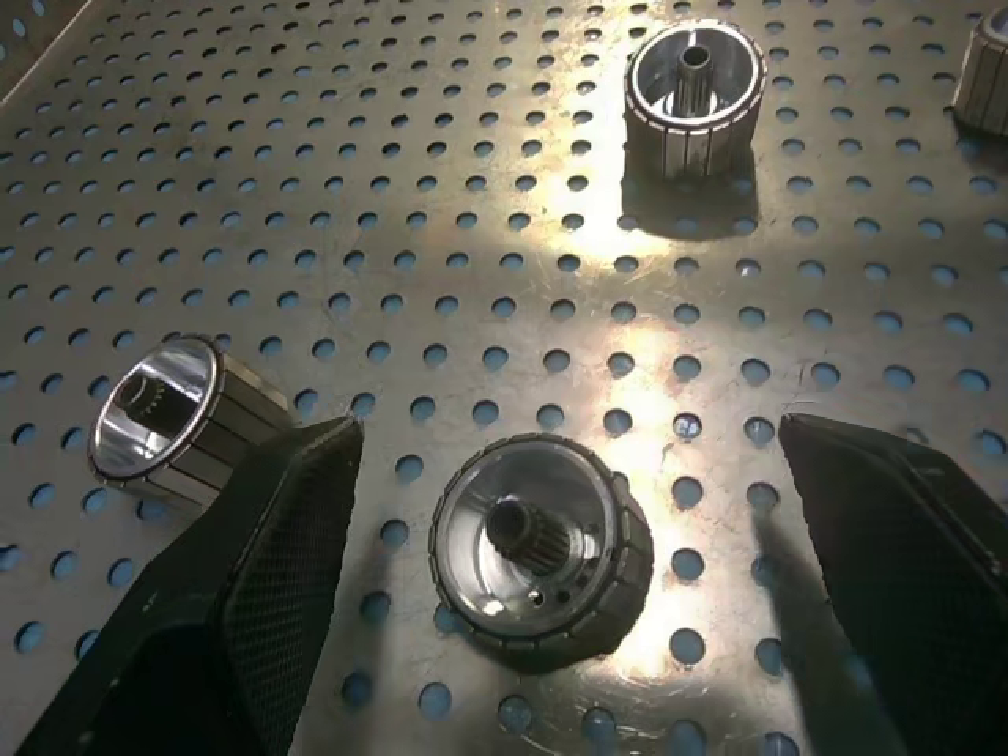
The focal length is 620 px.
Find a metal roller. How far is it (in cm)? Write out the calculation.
Pixel: (183, 416)
Opposite edges: (122, 486), (242, 366)
Span in pixels = √((242 - 122)² + (486 - 366)²) = 170 px
Actual span ≈ 3.4 cm
Distance = focal length · actual span / span in pixels = 620 · 3.4 / 170 = 12.4 cm
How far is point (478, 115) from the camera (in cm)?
20.4
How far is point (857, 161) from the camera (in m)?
0.17
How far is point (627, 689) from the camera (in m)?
0.11
